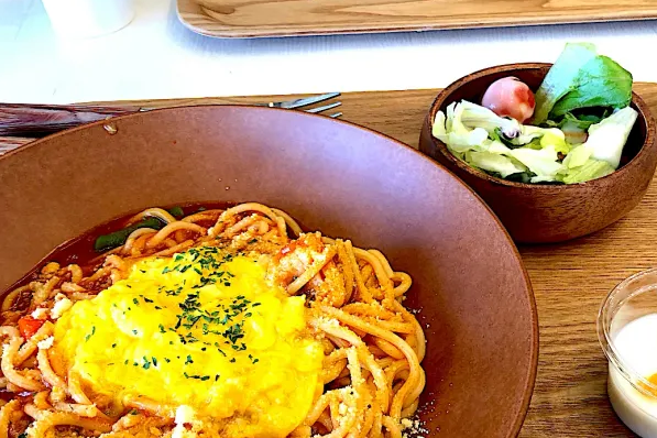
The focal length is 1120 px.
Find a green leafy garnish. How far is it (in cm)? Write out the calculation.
Location: (582, 84)
Opposite edges: (536, 97), (627, 70)
Size in pixels = √((627 − 536)² + (97 − 70)²) = 95 px
Actual size ≈ 4.0 cm
Depth = focal length × actual size / size in pixels = 1120 × 4.0 / 95 = 47.2 cm
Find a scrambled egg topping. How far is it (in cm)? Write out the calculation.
Location: (198, 341)
Opposite edges: (62, 315), (321, 365)
Size in pixels = √((321 − 62)² + (365 − 315)²) = 264 px
Actual size ≈ 9.5 cm
Depth = focal length × actual size / size in pixels = 1120 × 9.5 / 264 = 40.3 cm
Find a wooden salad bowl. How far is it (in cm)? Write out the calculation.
Location: (549, 199)
Opposite edges: (424, 124), (635, 204)
Size in pixels = √((635 − 424)² + (204 − 124)²) = 226 px
Actual size ≈ 9.2 cm
Depth = focal length × actual size / size in pixels = 1120 × 9.2 / 226 = 45.6 cm
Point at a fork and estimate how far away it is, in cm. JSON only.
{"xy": [77, 115], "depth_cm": 50.9}
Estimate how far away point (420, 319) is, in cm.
43.0
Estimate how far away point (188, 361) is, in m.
0.390
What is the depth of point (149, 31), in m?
0.632
